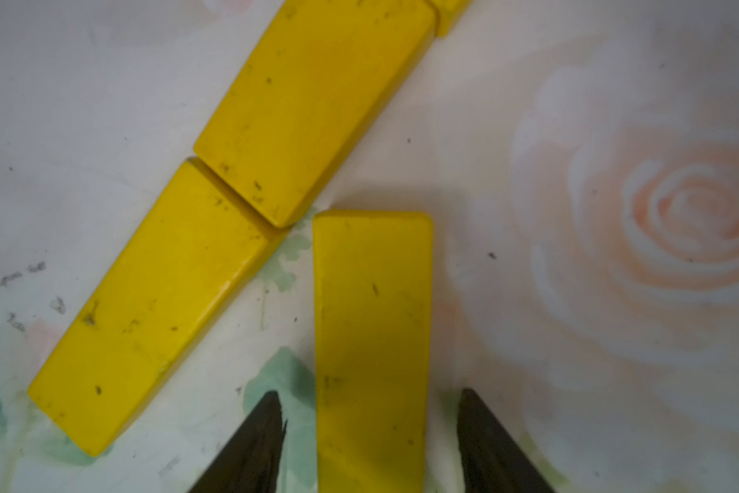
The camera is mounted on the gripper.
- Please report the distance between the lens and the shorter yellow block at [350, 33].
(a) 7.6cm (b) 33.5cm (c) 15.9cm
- a
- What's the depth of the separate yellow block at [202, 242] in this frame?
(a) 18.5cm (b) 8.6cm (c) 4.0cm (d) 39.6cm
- b
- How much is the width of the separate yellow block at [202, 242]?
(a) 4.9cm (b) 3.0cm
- b
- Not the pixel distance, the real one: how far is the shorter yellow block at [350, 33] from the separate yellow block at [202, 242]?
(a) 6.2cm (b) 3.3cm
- a
